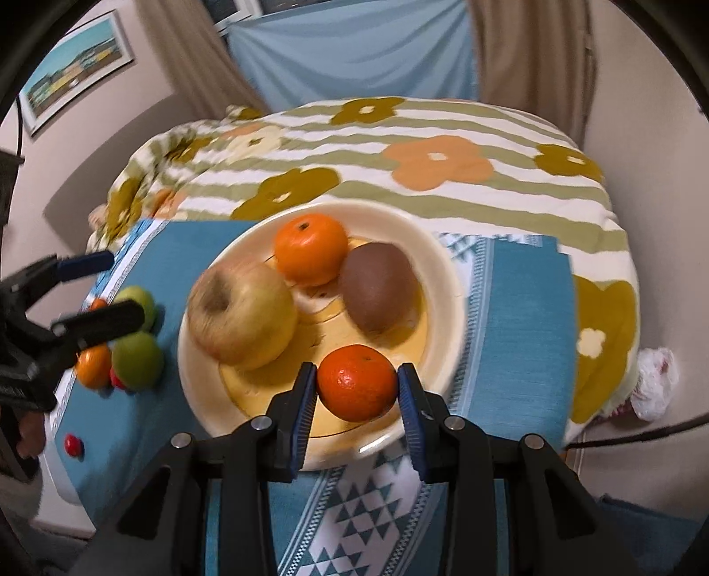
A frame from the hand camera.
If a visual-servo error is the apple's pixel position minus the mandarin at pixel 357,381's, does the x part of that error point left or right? left
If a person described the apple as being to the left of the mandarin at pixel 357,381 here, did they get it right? yes
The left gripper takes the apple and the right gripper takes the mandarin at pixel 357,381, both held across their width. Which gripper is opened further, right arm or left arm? left arm
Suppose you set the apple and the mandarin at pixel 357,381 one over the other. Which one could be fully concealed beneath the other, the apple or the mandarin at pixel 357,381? the mandarin
